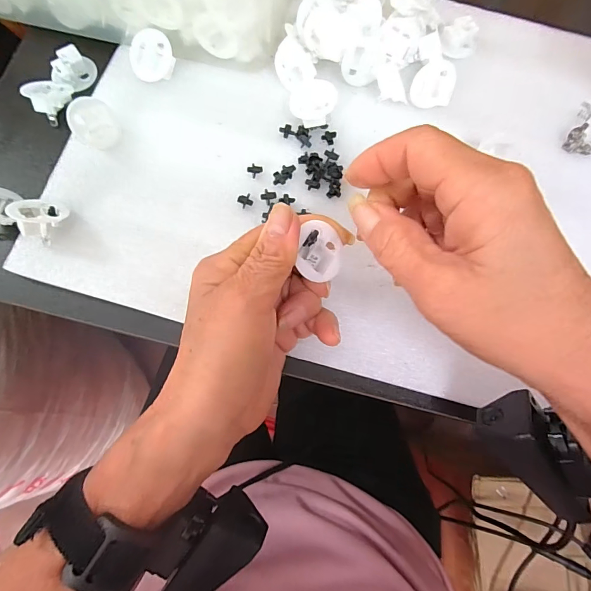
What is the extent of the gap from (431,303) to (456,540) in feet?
1.676

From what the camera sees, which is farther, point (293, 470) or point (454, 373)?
point (293, 470)

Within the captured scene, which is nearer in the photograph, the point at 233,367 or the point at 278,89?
the point at 233,367

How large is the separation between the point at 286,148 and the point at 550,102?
0.684 feet

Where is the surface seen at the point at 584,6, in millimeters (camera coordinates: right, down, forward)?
(288, -289, 374)

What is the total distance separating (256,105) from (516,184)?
211mm

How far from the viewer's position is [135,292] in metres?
0.244

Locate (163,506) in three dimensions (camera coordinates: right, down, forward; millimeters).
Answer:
(-63, 100, 178)

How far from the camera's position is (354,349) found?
24.0 cm

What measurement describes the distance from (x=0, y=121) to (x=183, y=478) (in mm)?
296

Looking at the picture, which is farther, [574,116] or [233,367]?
[574,116]

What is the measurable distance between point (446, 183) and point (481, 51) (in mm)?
236

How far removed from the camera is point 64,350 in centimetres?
62.1

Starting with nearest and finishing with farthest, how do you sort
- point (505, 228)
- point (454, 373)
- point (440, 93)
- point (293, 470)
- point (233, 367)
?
point (505, 228) → point (233, 367) → point (454, 373) → point (440, 93) → point (293, 470)

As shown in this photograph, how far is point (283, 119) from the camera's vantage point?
0.908 feet

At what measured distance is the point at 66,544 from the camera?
169 mm

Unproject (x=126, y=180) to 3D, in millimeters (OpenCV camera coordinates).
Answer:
(-118, -81, 262)

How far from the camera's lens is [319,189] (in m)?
0.264

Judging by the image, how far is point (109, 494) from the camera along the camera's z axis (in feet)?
0.560

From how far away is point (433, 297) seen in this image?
0.147 metres

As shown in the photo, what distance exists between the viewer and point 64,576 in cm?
16.7

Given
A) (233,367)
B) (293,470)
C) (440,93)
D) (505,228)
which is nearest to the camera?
(505,228)

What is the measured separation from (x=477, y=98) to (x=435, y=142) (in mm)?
186
